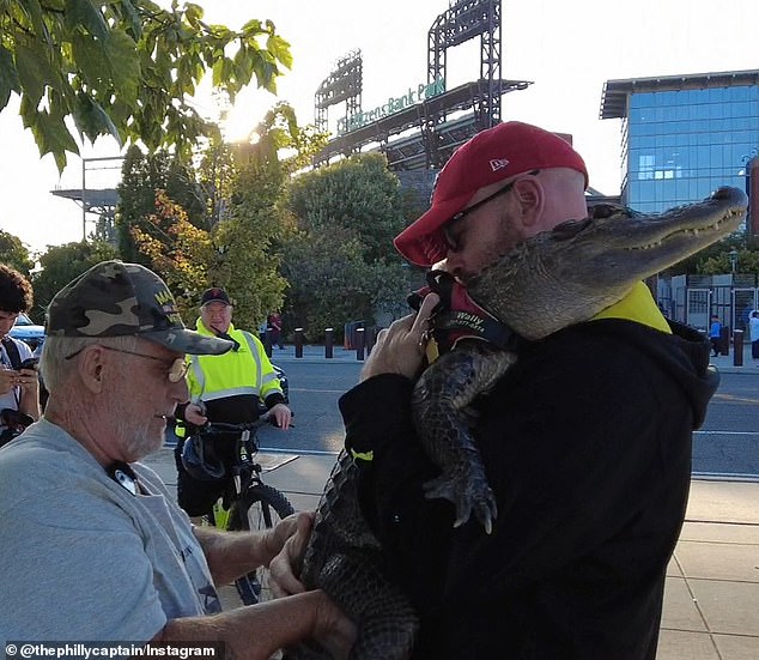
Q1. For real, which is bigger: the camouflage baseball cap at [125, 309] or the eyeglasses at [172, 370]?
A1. the camouflage baseball cap

